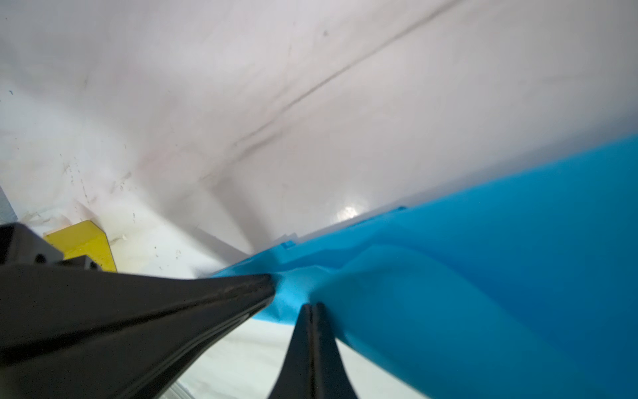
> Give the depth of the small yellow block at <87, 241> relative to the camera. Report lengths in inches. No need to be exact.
About 7 in.
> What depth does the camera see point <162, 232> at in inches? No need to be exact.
About 6 in.
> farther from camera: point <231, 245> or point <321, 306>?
Point <231, 245>.
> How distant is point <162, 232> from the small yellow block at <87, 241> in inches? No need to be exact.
About 4 in.
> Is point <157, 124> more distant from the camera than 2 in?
Yep.
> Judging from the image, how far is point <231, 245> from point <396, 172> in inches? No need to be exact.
About 3 in.
